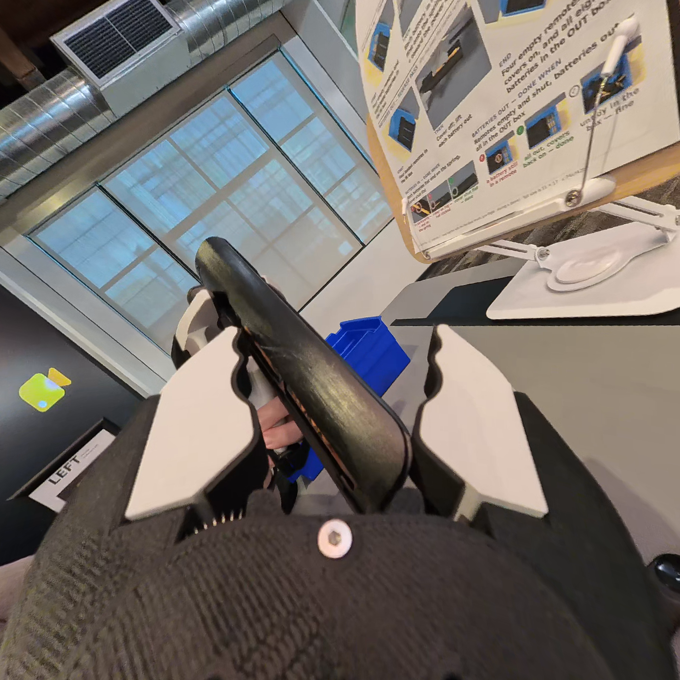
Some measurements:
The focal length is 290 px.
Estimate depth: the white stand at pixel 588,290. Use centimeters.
32.9 cm

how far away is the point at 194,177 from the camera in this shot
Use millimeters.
2756 mm

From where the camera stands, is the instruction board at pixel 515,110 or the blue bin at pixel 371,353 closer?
the instruction board

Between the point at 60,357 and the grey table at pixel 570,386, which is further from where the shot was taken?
the point at 60,357

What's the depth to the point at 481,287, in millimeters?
533 mm

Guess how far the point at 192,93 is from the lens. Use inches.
104.3 in

